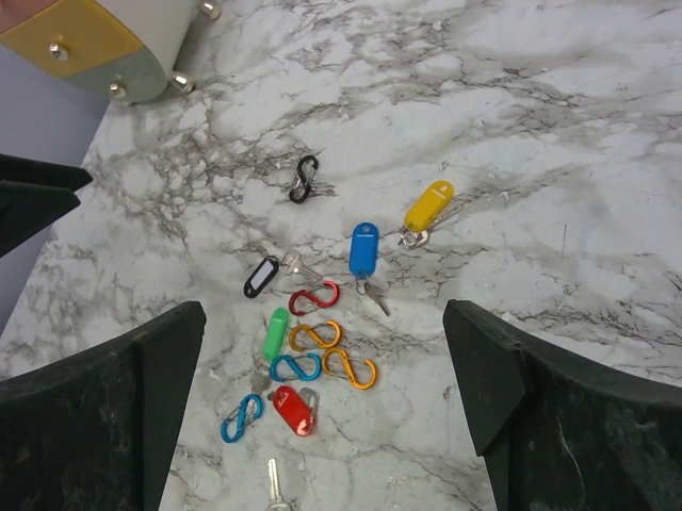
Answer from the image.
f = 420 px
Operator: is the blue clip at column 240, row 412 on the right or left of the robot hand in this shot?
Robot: Left
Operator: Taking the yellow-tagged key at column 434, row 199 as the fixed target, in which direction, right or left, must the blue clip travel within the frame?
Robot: Right
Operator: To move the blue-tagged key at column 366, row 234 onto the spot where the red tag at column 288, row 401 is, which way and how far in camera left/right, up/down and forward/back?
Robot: Left by 0.065 m, down by 0.138 m, back by 0.009 m
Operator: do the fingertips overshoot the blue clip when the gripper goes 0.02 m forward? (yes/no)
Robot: No
